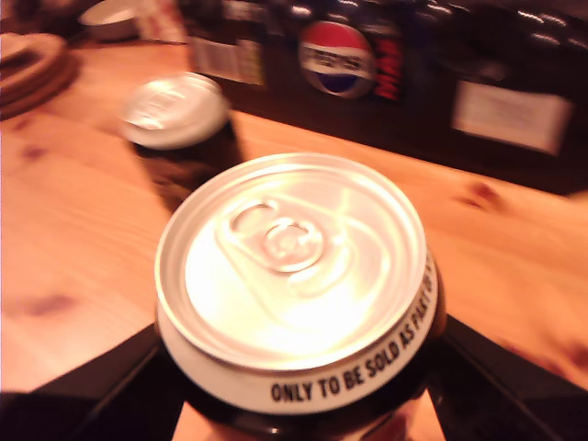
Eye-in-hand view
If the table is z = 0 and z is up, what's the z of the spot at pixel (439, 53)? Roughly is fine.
0.09 m
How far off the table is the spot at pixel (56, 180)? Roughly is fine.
0.00 m
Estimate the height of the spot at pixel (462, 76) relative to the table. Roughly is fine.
0.08 m
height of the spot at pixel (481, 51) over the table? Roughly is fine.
0.09 m
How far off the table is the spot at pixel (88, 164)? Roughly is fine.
0.00 m
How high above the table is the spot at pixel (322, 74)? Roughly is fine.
0.06 m
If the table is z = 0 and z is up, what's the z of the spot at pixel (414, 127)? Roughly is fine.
0.03 m
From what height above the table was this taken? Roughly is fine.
0.23 m
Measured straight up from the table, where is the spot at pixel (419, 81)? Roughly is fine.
0.07 m
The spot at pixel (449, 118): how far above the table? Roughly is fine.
0.04 m
